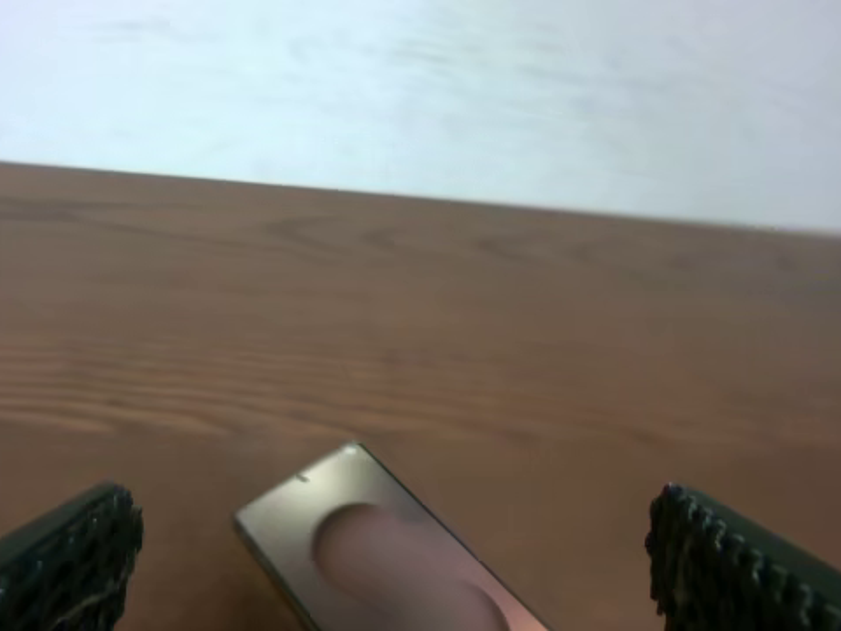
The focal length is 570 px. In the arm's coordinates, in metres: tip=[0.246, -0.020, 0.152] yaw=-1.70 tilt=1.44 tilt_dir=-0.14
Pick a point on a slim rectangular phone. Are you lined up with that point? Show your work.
Slim rectangular phone: at (368, 567)
Spot straight below the gripper: below the image
Error right in the image ≈ 0.008 m
Error up in the image ≈ 0.088 m
Image right, in the arm's axes = (cos(yaw), sin(yaw)) = (cos(-1.70), sin(-1.70)) = (-0.129, -0.992)
Image up, in the arm's axes = (-sin(yaw), cos(yaw)) = (0.992, -0.129)
Move = error right × image right + error up × image up = 0.008 × (-0.129, -0.992) + 0.088 × (0.992, -0.129) = (0.086, -0.019) m
Target = tip + move = (0.246, -0.020) + (0.086, -0.019) = (0.332, -0.039) m
Length of the move = √(0.086² + (-0.019)²) = 0.088 m
Lined up (within 0.02 m)? 0.088 ≥ 0.02, so no
